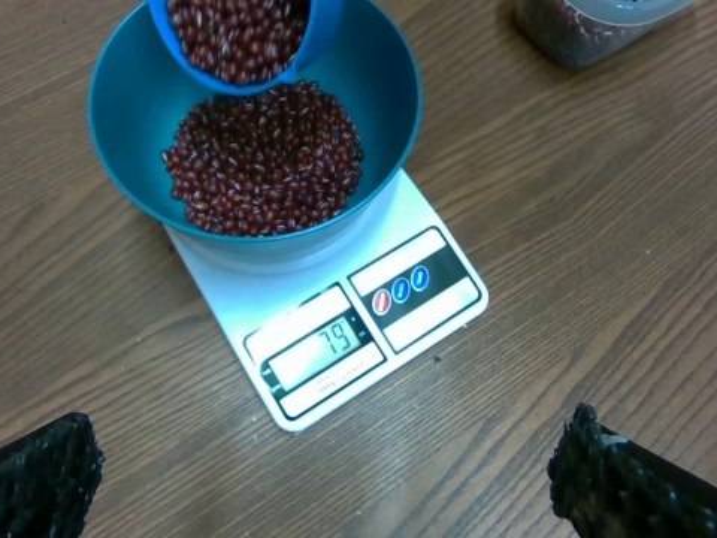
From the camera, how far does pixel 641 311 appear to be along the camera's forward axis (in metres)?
0.327

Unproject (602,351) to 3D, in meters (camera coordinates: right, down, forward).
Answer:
(0.156, 0.053, 0.316)

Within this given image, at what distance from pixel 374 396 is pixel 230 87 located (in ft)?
0.628

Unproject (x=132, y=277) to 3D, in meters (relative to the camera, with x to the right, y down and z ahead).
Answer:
(-0.148, 0.005, 0.310)

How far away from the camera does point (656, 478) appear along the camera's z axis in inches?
2.86

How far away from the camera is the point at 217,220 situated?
0.270 meters

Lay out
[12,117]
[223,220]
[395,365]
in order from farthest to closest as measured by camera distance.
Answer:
1. [12,117]
2. [395,365]
3. [223,220]

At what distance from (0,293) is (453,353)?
0.292 metres

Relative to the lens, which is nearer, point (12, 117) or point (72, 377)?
point (72, 377)

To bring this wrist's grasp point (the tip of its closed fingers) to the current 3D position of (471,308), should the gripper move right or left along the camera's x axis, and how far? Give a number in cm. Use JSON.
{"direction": "right", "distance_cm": 7.5}

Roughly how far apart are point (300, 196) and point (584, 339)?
0.665 feet

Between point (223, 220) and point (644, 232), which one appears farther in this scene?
point (644, 232)

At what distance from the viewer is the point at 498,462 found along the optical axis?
0.949 feet

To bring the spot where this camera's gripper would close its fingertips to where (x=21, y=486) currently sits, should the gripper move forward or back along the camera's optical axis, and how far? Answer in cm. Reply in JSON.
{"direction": "back", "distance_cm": 2.4}

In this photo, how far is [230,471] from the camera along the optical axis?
276 mm

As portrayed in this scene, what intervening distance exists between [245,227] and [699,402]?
29.9 centimetres

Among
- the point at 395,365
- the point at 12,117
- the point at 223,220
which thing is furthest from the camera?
the point at 12,117

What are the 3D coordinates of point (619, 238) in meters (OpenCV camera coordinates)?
(0.181, -0.021, 0.344)

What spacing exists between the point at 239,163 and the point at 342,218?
0.287 feet

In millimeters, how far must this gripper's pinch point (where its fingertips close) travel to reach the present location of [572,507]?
49

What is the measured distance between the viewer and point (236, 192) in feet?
0.897

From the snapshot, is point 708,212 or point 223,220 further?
point 708,212

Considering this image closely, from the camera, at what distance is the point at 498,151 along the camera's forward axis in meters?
0.360

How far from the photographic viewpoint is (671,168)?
0.366 metres

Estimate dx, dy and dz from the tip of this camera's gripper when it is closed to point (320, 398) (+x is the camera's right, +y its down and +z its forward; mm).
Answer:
(-17, 41, 185)

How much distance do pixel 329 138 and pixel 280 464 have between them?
195mm

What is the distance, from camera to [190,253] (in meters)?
0.297
